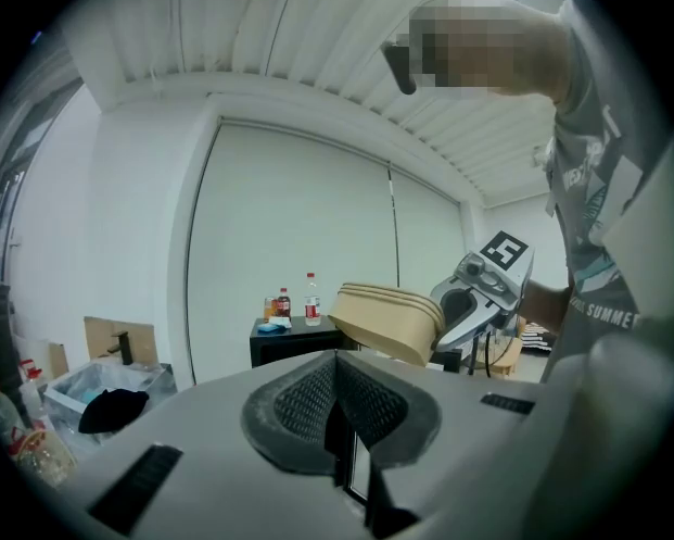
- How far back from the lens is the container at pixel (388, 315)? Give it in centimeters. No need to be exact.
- 19 cm
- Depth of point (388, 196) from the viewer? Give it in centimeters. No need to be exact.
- 161 cm
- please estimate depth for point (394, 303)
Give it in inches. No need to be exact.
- 7 in
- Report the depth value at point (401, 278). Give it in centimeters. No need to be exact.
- 157 cm
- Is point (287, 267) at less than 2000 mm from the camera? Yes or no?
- Yes
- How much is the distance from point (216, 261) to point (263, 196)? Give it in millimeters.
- 569 mm
